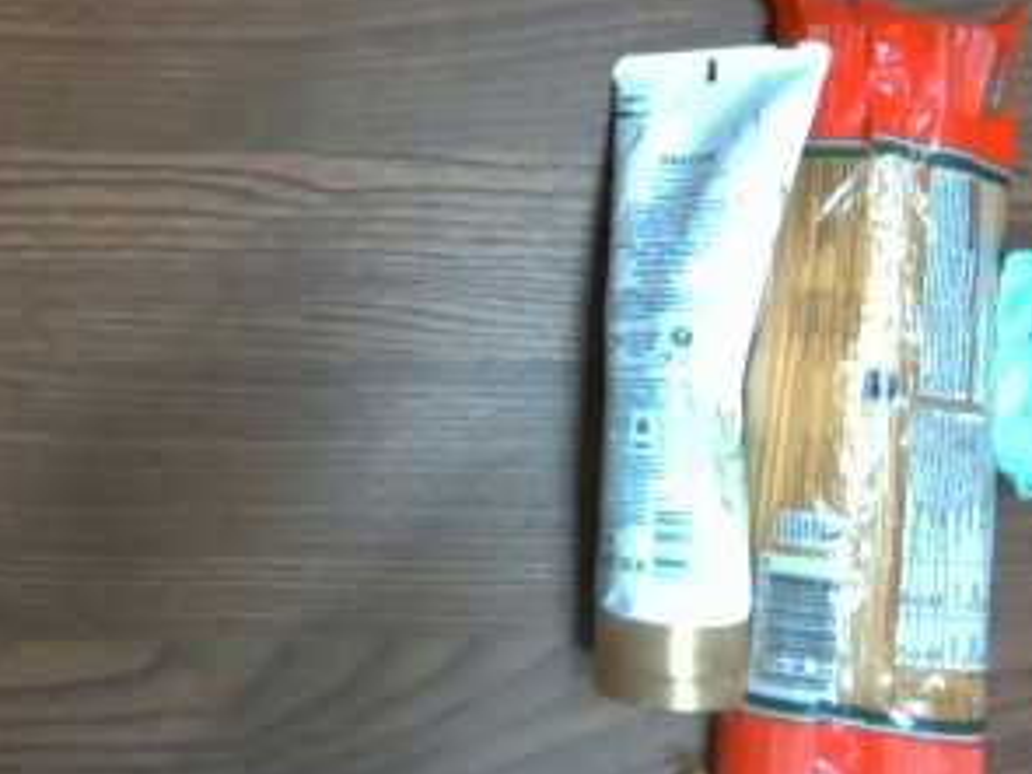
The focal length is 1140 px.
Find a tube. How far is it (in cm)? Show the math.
Location: (715, 106)
Edges: (698, 710), (721, 52)
Size in the image = √((721 - 698)² + (710 - 52)²) = 658 px
Real size ≈ 20.8 cm
Depth = focal length · real size / size in the image = 1140 · 20.8 / 658 = 36.0 cm
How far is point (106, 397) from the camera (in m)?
0.377
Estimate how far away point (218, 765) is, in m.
0.367
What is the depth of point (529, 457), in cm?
38.7
